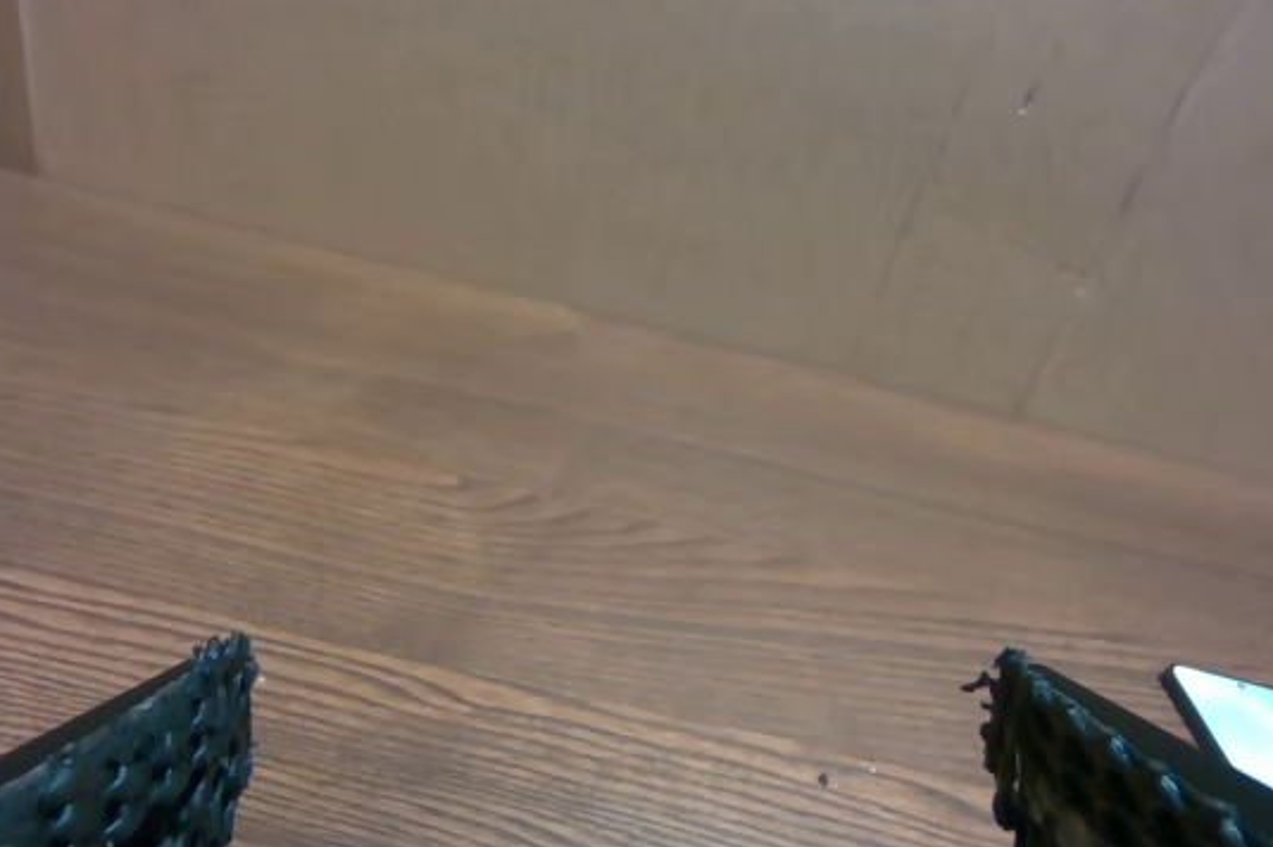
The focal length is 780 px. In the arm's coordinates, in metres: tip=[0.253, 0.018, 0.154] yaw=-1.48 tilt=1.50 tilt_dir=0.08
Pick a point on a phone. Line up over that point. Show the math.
Phone: at (1255, 722)
Spot straight below the gripper: below the image
Gap right in the image ≈ 0.335 m
Gap up in the image ≈ 0.174 m
Image right, in the arm's axes = (cos(yaw), sin(yaw)) = (cos(-1.48), sin(-1.48)) = (0.091, -0.996)
Image up, in the arm's axes = (-sin(yaw), cos(yaw)) = (0.996, 0.091)
Move = gap right · image right + gap up · image up = 0.335 · (0.091, -0.996) + 0.174 · (0.996, 0.091) = (0.204, -0.318) m
Goal = tip + move = (0.253, 0.018) + (0.204, -0.318) = (0.457, -0.300) m
Distance to move = √(0.204² + (-0.318)²) = 0.378 m
Lined up to begin with (within 0.02 m)? 0.378 ≥ 0.02, so no
